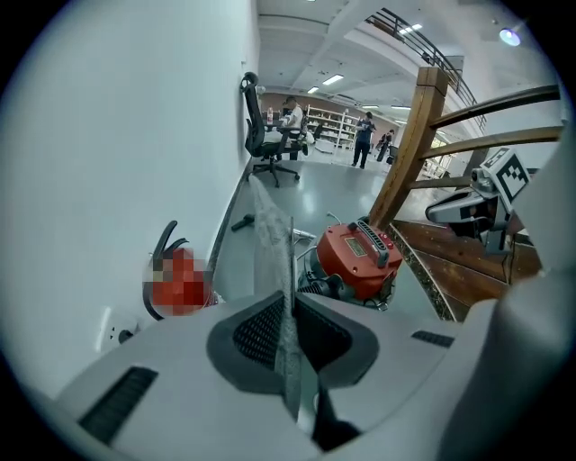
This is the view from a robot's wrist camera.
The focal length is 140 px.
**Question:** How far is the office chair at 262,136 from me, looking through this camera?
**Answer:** 117.6 cm

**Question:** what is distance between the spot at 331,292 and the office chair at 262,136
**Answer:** 142.8 cm

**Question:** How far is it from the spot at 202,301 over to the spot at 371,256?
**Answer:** 44.8 cm

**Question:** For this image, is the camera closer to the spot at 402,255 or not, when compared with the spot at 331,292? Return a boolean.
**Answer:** false

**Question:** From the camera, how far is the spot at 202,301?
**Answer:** 29.2 cm

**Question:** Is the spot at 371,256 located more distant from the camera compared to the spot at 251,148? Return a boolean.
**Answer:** false

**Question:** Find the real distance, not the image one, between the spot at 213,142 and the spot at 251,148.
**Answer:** 73.3 cm

